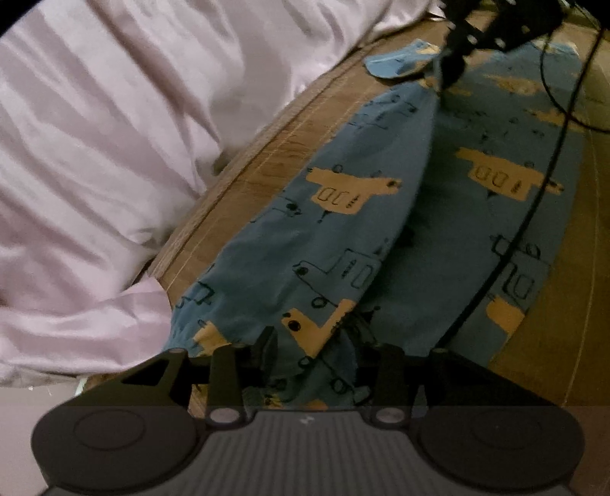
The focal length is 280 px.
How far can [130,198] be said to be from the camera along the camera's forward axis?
355mm

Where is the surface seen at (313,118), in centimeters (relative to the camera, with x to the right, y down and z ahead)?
(0.7, -21.8, 39.7)

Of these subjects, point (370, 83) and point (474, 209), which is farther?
point (370, 83)

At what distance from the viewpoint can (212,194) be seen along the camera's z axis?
411 millimetres

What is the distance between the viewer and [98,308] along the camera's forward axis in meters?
0.243

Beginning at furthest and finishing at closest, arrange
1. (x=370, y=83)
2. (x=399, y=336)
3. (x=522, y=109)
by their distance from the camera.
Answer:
(x=370, y=83)
(x=522, y=109)
(x=399, y=336)

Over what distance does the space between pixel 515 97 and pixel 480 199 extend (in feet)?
0.546

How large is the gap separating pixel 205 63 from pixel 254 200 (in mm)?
231

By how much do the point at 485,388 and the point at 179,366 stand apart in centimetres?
9.2

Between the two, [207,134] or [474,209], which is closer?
[474,209]

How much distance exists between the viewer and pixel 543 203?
153mm

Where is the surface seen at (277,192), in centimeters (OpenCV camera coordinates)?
(-3.7, -8.2, 33.1)

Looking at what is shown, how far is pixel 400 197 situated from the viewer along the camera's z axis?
0.615ft

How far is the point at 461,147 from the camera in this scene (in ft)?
0.691

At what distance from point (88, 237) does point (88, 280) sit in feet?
0.201

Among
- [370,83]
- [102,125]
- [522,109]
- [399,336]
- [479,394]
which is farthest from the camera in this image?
[370,83]

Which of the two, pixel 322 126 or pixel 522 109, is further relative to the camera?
pixel 322 126

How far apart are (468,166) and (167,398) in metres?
0.243

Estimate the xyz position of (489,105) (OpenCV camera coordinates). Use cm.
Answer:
(18.7, -16.3, 22.0)

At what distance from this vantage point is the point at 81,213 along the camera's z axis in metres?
0.278

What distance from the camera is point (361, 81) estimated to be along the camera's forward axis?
40.3 centimetres

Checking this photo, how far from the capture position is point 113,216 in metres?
0.326

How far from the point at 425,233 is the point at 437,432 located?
0.160 meters
